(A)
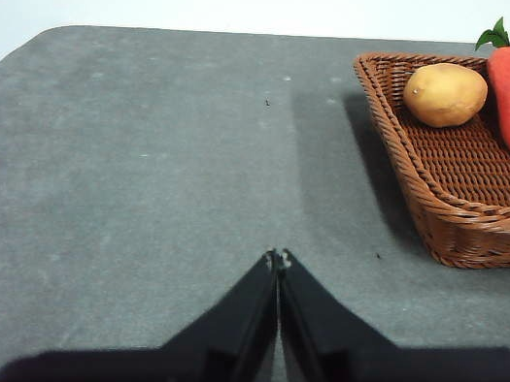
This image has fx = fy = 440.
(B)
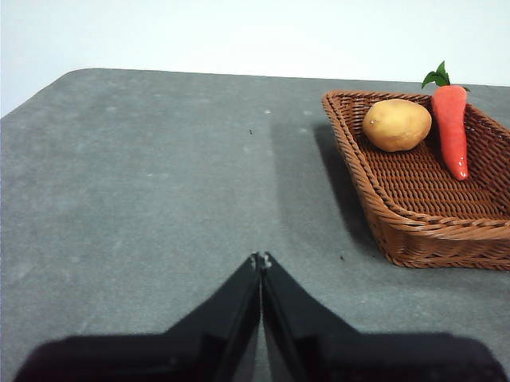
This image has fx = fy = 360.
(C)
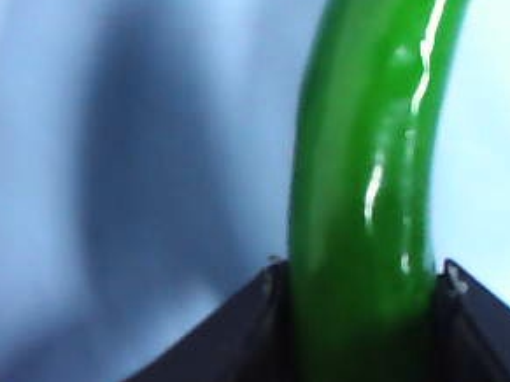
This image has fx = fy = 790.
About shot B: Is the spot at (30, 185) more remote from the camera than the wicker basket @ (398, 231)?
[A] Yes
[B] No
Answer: [A] Yes
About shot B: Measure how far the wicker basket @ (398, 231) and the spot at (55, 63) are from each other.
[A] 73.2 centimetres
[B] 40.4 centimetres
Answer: [A] 73.2 centimetres
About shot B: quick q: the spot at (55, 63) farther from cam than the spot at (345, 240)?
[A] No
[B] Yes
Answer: [B] Yes
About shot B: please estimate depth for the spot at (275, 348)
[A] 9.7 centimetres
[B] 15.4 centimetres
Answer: [A] 9.7 centimetres
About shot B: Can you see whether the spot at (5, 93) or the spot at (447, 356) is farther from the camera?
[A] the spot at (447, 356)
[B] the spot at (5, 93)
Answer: [B] the spot at (5, 93)
